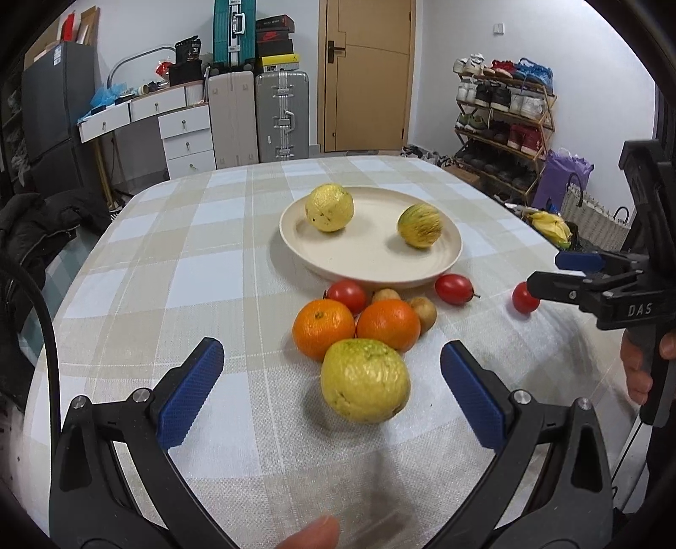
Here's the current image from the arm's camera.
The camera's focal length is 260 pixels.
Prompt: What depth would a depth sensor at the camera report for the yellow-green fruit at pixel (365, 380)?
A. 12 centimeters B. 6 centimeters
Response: A

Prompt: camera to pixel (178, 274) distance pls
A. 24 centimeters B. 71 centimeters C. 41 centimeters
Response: A

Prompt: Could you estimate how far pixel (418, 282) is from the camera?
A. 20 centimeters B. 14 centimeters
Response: A

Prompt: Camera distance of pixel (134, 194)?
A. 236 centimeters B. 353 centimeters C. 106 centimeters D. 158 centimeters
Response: D

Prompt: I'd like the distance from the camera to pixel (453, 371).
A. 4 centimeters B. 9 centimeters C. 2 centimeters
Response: B

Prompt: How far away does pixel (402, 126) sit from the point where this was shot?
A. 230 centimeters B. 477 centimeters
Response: A

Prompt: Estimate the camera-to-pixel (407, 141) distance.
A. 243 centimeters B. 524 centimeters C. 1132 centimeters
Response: A

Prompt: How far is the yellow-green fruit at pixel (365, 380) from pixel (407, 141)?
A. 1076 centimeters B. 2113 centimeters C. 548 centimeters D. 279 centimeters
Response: D

